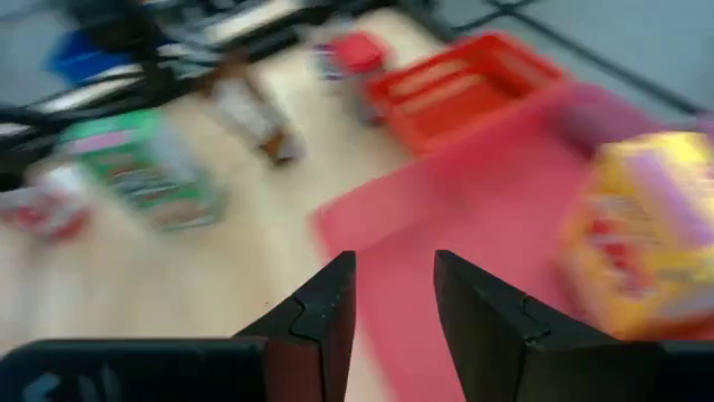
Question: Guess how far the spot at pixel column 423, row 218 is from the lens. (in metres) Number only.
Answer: 0.325

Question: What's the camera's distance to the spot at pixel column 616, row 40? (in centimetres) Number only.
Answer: 166.3

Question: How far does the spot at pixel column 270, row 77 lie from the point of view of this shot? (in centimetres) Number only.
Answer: 51.8

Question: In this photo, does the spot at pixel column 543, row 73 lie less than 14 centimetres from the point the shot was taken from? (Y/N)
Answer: N.

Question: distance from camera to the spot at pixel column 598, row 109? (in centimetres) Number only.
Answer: 29.0

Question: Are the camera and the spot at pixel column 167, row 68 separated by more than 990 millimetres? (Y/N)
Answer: N.

